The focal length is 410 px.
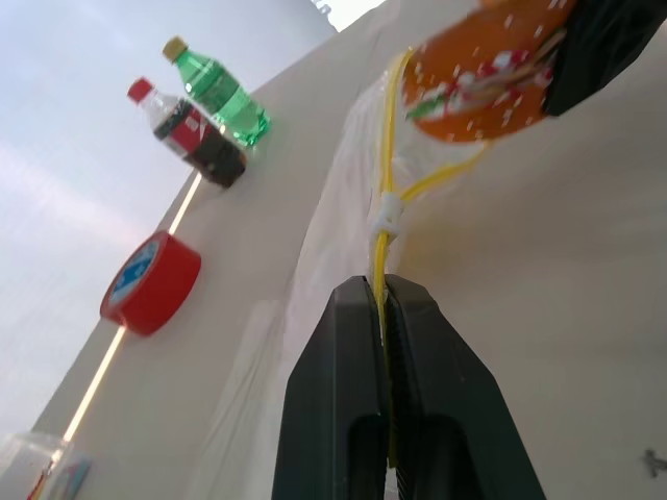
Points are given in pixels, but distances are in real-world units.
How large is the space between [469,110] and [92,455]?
15.41 inches

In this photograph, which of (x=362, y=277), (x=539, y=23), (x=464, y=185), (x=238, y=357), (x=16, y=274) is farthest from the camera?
(x=16, y=274)

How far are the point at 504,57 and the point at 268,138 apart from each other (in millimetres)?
447

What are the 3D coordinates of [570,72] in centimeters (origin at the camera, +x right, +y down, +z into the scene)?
(7.7, -5.8, 13.3)

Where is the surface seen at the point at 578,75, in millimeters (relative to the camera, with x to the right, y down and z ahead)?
(81, -58, 134)

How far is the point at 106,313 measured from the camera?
417 millimetres

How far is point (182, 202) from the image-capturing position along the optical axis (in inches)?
24.79

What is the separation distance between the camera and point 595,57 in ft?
0.423

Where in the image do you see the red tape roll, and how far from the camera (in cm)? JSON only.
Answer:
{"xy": [151, 282], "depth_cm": 40.8}

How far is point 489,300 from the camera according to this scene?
169 mm

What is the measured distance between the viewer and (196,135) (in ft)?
1.584

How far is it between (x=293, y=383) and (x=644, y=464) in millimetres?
104

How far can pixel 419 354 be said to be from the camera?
0.066 m

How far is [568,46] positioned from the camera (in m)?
0.126

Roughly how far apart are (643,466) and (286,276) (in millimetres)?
227

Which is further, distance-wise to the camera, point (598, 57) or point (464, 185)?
point (464, 185)

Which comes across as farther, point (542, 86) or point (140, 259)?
point (140, 259)

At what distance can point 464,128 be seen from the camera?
6.30 inches
